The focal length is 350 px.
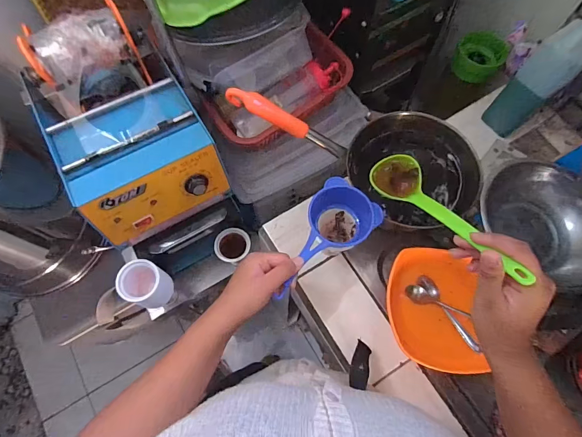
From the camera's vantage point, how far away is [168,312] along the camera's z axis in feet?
2.518

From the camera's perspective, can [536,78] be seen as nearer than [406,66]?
Yes

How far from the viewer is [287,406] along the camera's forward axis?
271 millimetres

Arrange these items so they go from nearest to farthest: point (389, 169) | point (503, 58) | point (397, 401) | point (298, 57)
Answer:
1. point (397, 401)
2. point (389, 169)
3. point (298, 57)
4. point (503, 58)

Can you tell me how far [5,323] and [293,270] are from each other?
1.552 meters

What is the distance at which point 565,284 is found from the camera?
1.544 feet

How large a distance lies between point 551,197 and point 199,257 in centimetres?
63.3

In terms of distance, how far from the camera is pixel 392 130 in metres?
0.557

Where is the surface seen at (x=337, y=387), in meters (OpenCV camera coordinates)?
(0.041, 0.149, 0.310)

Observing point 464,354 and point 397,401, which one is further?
point 464,354

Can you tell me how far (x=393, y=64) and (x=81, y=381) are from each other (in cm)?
151.9

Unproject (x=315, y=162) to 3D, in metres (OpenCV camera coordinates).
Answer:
(0.047, -0.108, 0.678)

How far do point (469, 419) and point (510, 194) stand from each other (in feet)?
1.080

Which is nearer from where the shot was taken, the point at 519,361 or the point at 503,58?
the point at 519,361

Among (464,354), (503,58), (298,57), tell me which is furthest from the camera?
(503,58)

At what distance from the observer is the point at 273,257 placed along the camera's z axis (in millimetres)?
459

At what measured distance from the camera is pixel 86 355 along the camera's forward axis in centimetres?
135.6

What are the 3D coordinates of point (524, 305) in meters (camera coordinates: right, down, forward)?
(0.209, 0.078, 0.313)

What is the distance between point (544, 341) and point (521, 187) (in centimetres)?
24.7

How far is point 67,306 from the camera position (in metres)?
0.867

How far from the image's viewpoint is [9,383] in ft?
4.526

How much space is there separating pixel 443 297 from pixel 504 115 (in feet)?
1.157

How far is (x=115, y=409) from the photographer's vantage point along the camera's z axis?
36.7 cm
